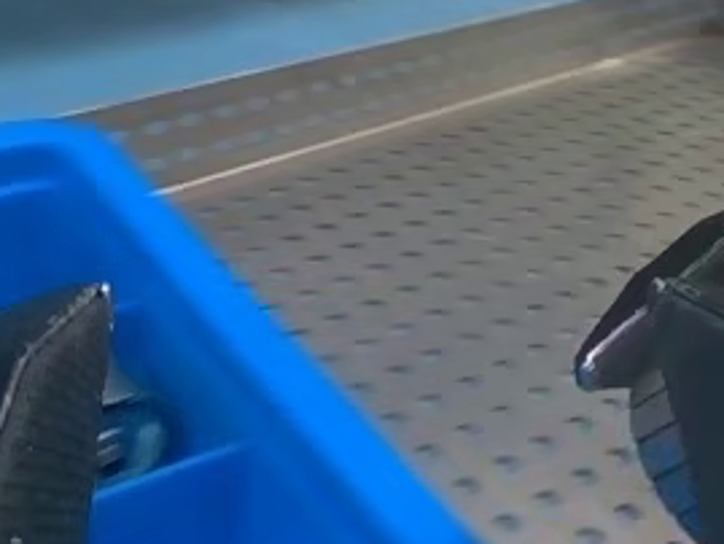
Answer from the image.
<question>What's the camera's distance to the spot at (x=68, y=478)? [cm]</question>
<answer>8.6</answer>
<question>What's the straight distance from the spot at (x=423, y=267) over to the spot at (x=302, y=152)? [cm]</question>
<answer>8.5</answer>
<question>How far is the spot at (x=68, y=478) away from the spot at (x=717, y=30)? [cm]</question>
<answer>55.2</answer>
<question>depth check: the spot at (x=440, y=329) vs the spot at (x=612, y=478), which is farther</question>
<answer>spot at (x=440, y=329)</answer>
